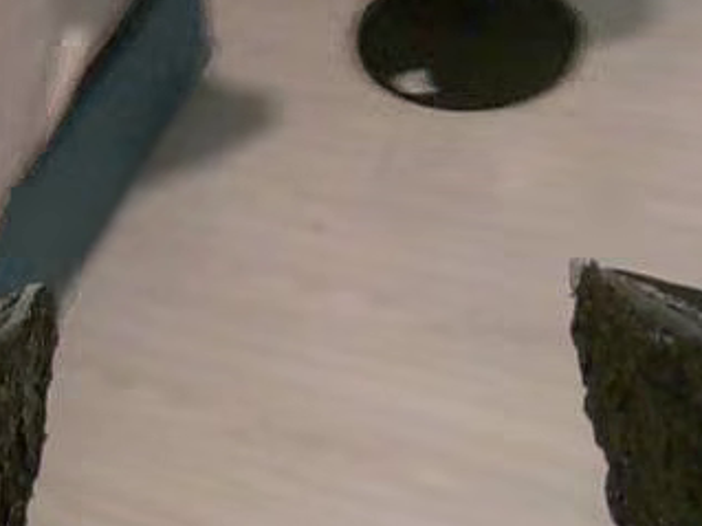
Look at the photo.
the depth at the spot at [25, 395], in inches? 3.7
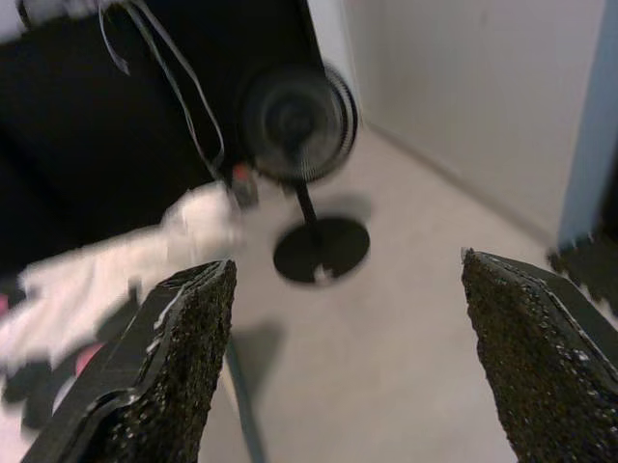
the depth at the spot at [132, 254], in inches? 28.1
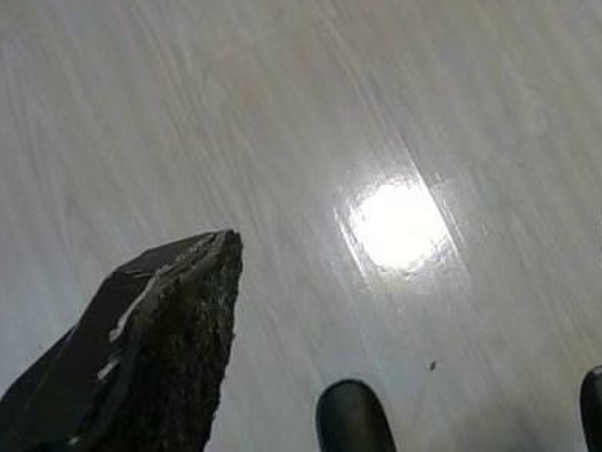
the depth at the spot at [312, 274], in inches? 25.6
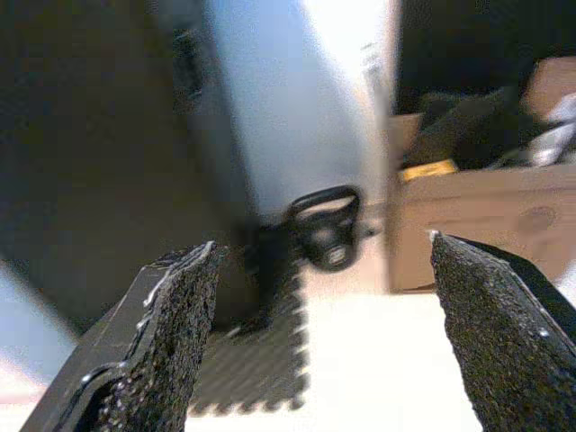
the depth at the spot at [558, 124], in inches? 28.2
